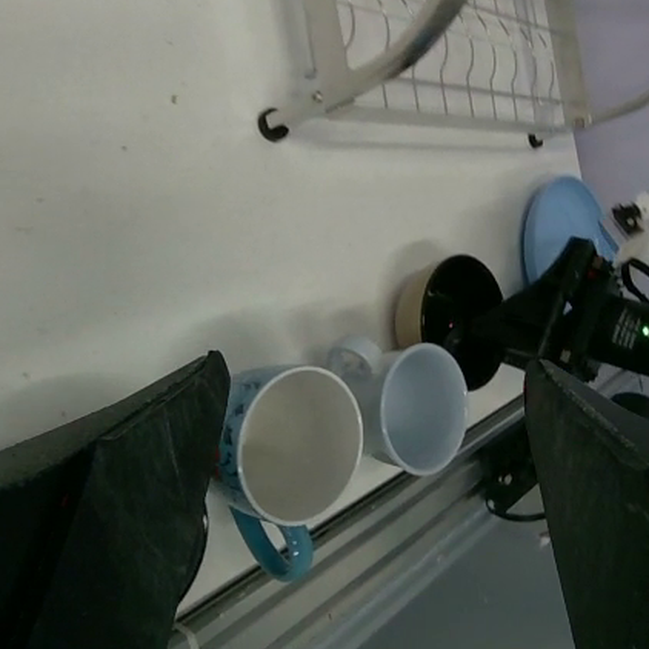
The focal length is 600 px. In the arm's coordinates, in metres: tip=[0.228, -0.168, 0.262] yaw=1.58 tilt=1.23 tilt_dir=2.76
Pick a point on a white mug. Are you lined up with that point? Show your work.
White mug: at (292, 448)
Spot straight below the gripper: (46, 384)
Error right in the image: about 0.121 m
Error up in the image: about -0.034 m
Image right, in the arm's axes = (cos(yaw), sin(yaw)) = (cos(1.58), sin(1.58)) = (-0.009, 1.000)
Image up, in the arm's axes = (-sin(yaw), cos(yaw)) = (-1.000, -0.009)
Move = error right * image right + error up * image up = 0.121 * (-0.009, 1.000) + (-0.034) * (-1.000, -0.009) = (0.033, 0.121) m
Target = tip + move = (0.228, -0.168) + (0.033, 0.121) = (0.261, -0.047) m
Length of the move = sqrt(0.033^2 + 0.121^2) = 0.125 m
Lined up (within 0.02 m)? 0.125 >= 0.02, so no
